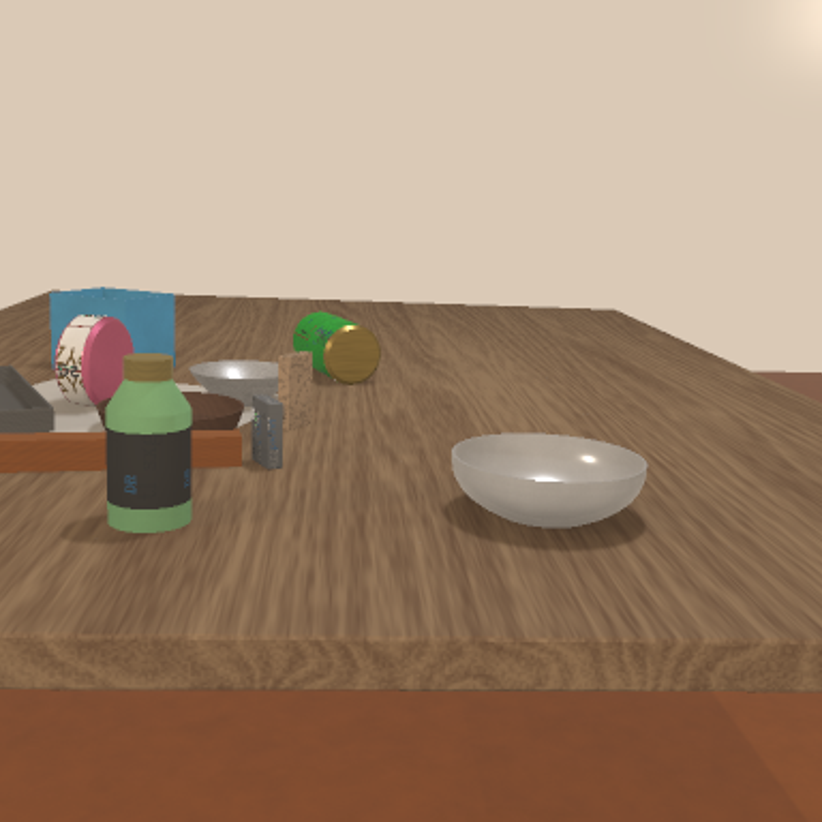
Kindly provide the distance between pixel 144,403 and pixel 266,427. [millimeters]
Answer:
About 168 mm
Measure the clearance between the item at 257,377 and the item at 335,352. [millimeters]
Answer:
About 72 mm
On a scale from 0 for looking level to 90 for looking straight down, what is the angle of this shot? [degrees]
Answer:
About 12 degrees
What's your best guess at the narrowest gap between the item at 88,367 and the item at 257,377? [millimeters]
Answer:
About 52 mm
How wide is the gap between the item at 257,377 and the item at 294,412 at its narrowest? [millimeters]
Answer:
About 48 mm
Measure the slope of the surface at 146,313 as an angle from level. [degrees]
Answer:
About 90 degrees
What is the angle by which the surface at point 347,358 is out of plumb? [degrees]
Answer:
About 0 degrees
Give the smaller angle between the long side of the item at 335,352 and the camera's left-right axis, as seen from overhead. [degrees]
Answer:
About 67 degrees
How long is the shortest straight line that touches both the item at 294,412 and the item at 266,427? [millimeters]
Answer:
About 95 mm
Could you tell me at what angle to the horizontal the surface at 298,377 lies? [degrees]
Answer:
About 90 degrees
